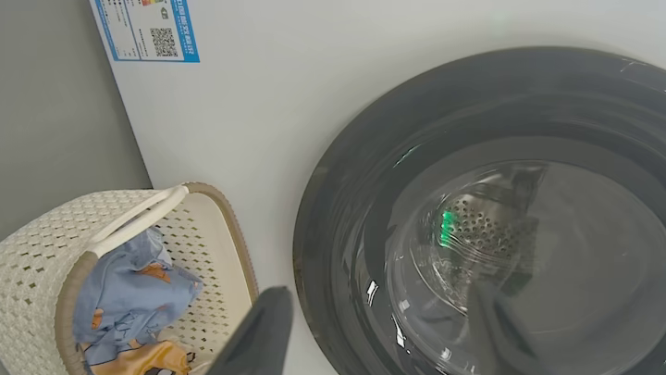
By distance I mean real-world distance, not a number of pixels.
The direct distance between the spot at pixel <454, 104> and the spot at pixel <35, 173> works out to 388 millimeters.
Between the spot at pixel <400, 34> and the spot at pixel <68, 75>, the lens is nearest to the spot at pixel <400, 34>.
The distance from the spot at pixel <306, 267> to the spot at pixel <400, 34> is 249 millimeters.
